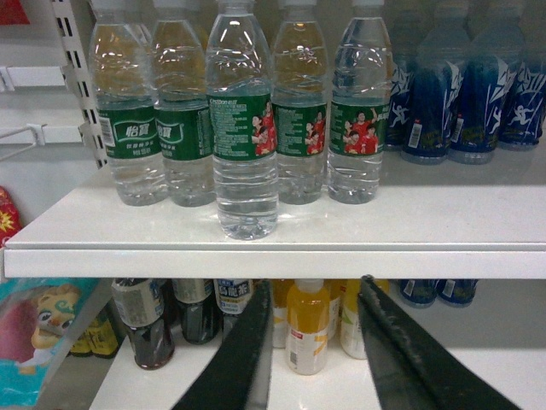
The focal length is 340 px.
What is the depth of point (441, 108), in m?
0.479
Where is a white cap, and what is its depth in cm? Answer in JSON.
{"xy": [305, 285], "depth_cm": 47.1}
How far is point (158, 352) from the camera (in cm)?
53.6
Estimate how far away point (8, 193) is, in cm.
69.4
